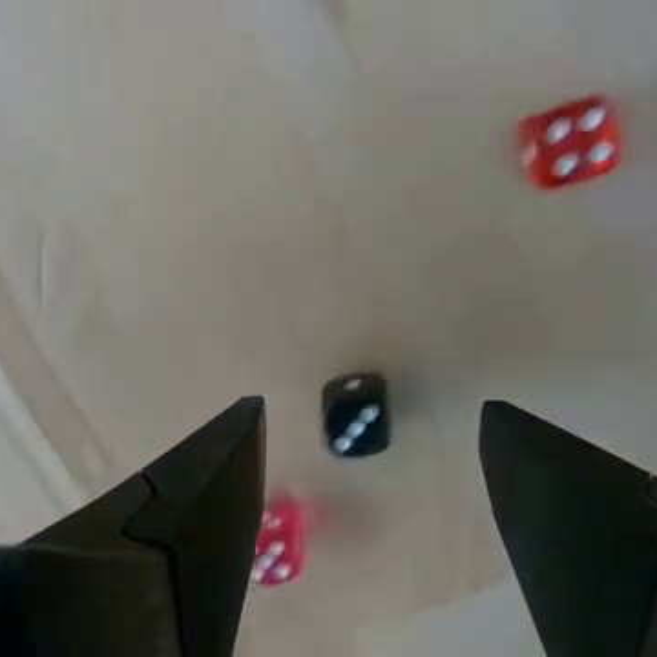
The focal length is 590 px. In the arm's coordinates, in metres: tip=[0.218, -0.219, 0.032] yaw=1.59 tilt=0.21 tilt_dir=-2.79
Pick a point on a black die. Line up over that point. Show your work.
Black die: pixel (353, 415)
Going straight down, the gripper lands at: (371, 420)
Gap right in the image ≈ -0.004 m
Gap up in the image ≈ 0.000 m
Image right, in the arm's axes = (cos(yaw), sin(yaw)) = (cos(1.59), sin(1.59)) = (-0.019, 1.000)
Image up, in the arm's axes = (-sin(yaw), cos(yaw)) = (-1.000, -0.019)
Move = gap right × image right + gap up × image up = -0.004 × (-0.019, 1.000) + 0.000 × (-1.000, -0.019) = (0.000, -0.004) m
New position = tip + move = (0.218, -0.219) + (0.000, -0.004) = (0.218, -0.223) m
Distance to move = √(0.000² + (-0.004)²) = 0.004 m
Lined up before moving (within 0.02 m)? 0.004 < 0.02, so yes
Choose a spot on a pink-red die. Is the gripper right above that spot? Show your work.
Pink-red die: pixel (276, 537)
Going straight down, the gripper lands at: (371, 420)
Gap right in the image ≈ -0.022 m
Gap up in the image ≈ -0.032 m
Image right, in the arm's axes = (cos(yaw), sin(yaw)) = (cos(1.59), sin(1.59)) = (-0.019, 1.000)
Image up, in the arm's axes = (-sin(yaw), cos(yaw)) = (-1.000, -0.019)
Move = gap right × image right + gap up × image up = -0.022 × (-0.019, 1.000) + (-0.032) × (-1.000, -0.019) = (0.032, -0.021) m
New position = tip + move = (0.218, -0.219) + (0.032, -0.021) = (0.250, -0.240) m
Distance to move = √(0.032² + (-0.021)²) = 0.038 m
Lined up (within 0.02 m)? 0.038 ≥ 0.02, so no
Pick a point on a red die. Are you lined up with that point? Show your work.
Red die: pixel (568, 141)
Going straight down, the gripper lands at: (371, 420)
Gap right in the image ≈ 0.035 m
Gap up in the image ≈ 0.053 m
Image right, in the arm's axes = (cos(yaw), sin(yaw)) = (cos(1.59), sin(1.59)) = (-0.019, 1.000)
Image up, in the arm's axes = (-sin(yaw), cos(yaw)) = (-1.000, -0.019)
Move = gap right × image right + gap up × image up = 0.035 × (-0.019, 1.000) + 0.053 × (-1.000, -0.019) = (-0.054, 0.034) m
New position = tip + move = (0.218, -0.219) + (-0.054, 0.034) = (0.164, -0.185) m
Distance to move = √((-0.054)² + 0.034²) = 0.064 m
Lined up (within 0.02 m)? 0.064 ≥ 0.02, so no
